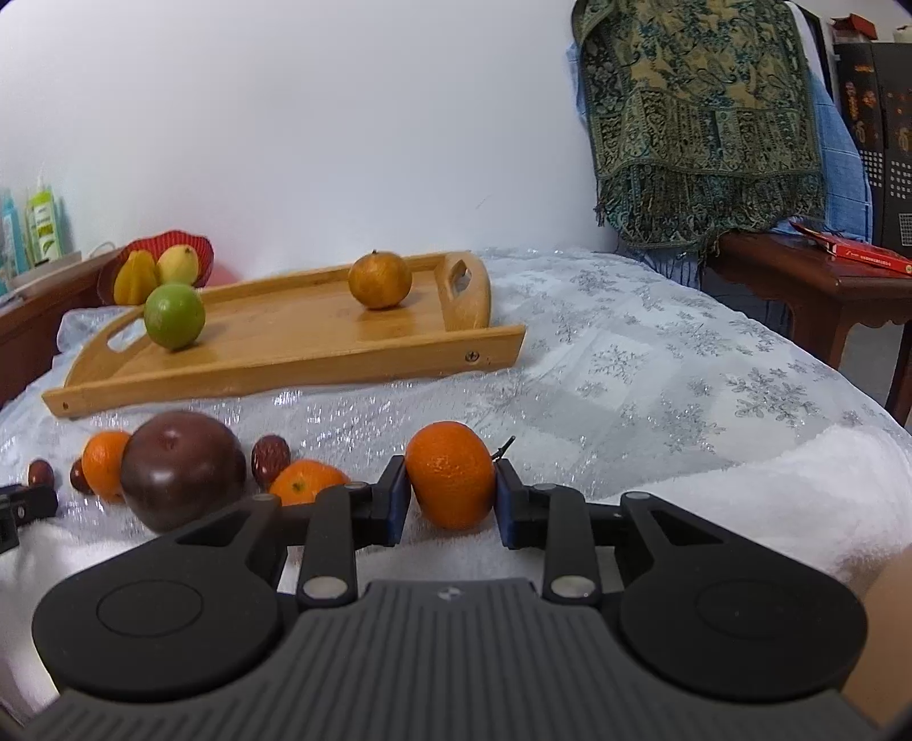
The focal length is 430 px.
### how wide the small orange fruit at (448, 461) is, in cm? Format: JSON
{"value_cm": 2.5}

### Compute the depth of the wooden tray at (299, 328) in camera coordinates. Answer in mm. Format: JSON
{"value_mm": 343}

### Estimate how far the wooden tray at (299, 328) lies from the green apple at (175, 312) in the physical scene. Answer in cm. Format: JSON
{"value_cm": 11.4}

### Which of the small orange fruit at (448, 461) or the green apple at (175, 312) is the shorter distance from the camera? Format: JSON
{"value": "small orange fruit"}

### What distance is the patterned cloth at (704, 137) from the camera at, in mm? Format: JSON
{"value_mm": 602}

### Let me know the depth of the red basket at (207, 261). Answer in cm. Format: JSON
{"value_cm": 60.7}

